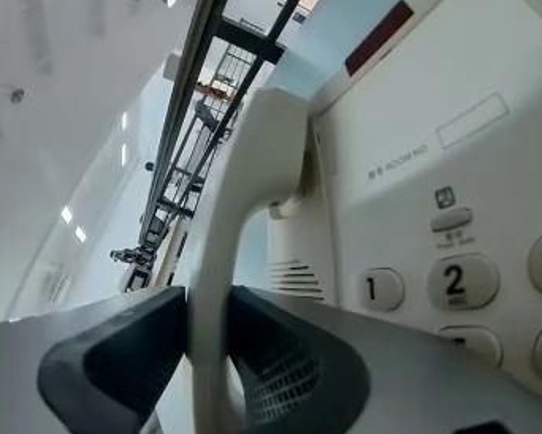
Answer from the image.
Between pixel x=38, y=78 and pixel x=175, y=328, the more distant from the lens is pixel x=38, y=78.
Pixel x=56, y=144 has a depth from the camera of 2.2 meters.
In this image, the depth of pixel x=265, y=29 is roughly 4.2 meters.
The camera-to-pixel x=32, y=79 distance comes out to 1.8 meters.
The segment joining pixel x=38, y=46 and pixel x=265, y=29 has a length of 4.3 meters.
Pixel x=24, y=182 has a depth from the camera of 1.9 meters.
